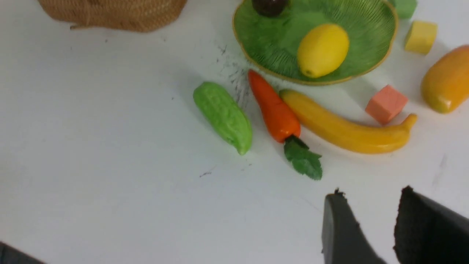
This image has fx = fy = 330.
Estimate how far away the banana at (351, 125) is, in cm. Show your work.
Real size ≈ 14.6 cm
Edge pixels: (296, 115), (409, 137)
Size in pixels = √((409 − 296)² + (137 − 115)²) = 115 px
Depth = focal length × real size ÷ size in pixels = 330 × 14.6 ÷ 115 = 41.9 cm
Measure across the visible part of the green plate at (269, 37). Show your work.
Real size ≈ 22.9 cm
Edge pixels: (239, 42), (392, 42)
Size in pixels = 392 − 239 = 153 px
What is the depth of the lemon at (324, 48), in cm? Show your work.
Real size ≈ 7.7 cm
Edge pixels: (297, 62), (348, 37)
Size in pixels = √((348 − 297)² + (62 − 37)²) = 57 px
Depth = focal length × real size ÷ size in pixels = 330 × 7.7 ÷ 57 = 44.6 cm
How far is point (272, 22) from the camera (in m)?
0.562
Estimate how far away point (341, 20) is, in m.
0.563
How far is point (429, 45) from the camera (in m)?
0.506
